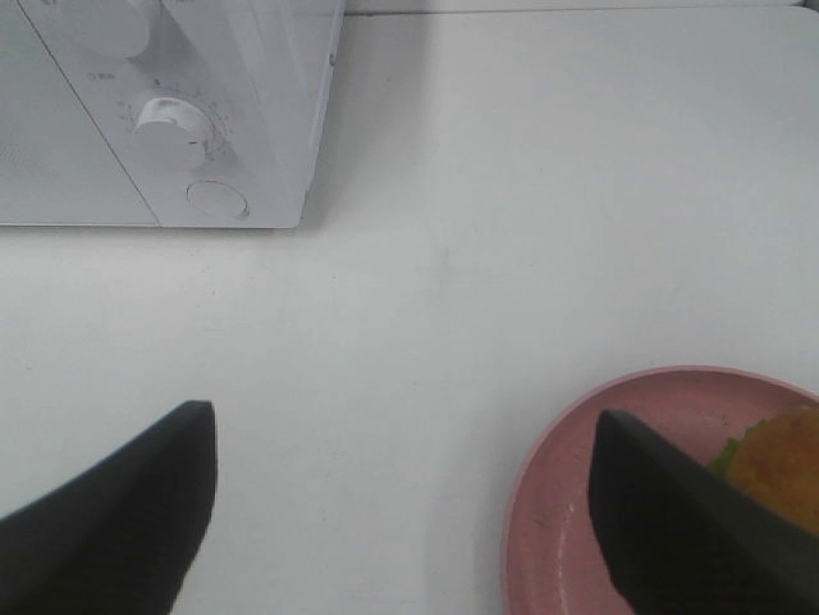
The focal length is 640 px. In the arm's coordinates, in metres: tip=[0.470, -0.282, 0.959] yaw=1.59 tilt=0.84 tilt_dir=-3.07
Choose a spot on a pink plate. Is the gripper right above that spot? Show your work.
Pink plate: pixel (556, 511)
Where the gripper would land: (423, 554)
Error right in the image ≈ 0.066 m
Error up in the image ≈ 0.019 m
Image right, in the arm's axes = (cos(yaw), sin(yaw)) = (cos(1.59), sin(1.59)) = (-0.019, 1.000)
Image up, in the arm's axes = (-sin(yaw), cos(yaw)) = (-1.000, -0.019)
Move = error right × image right + error up × image up = 0.066 × (-0.019, 1.000) + 0.019 × (-1.000, -0.019) = (-0.020, 0.066) m
Goal = tip + move = (0.470, -0.282) + (-0.020, 0.066) = (0.450, -0.216) m
Length of the move = √((-0.020)² + 0.066²) = 0.069 m
Lined up (within 0.02 m)? 0.069 ≥ 0.02, so no
